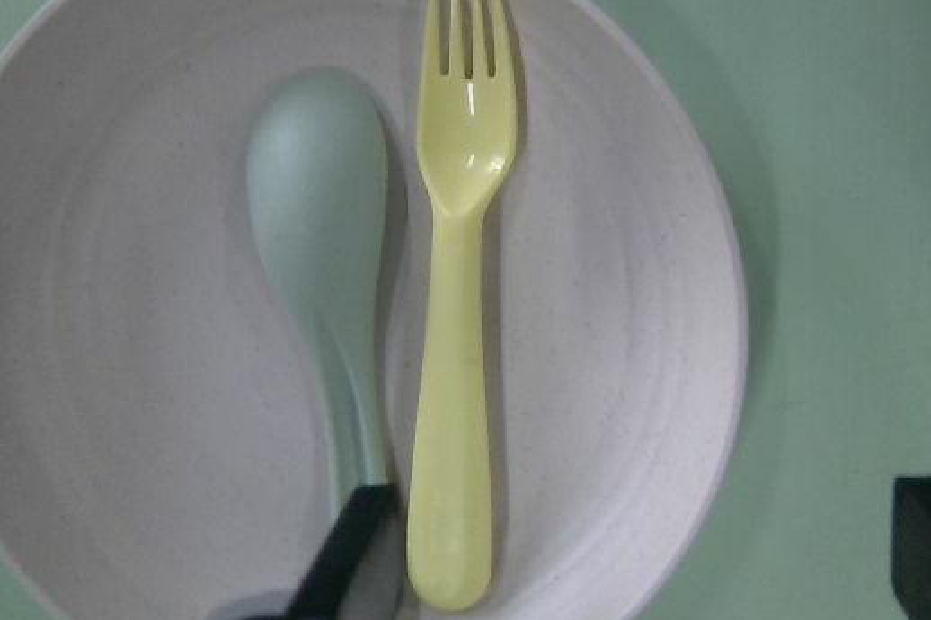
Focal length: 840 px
1. Say the depth of the plate at (629, 306). Measure in m. Round it. Digits only.
0.22
2. Give me the in-plane correction for aiming the gripper at the fork at (453, 360). Measure in m. Round it.
0.04 left, then 0.01 up
3. Given the gripper's current pointing direction, how far ahead of the fingertips is the fork at (453, 360) in m? Round it. Digits only.
0.05
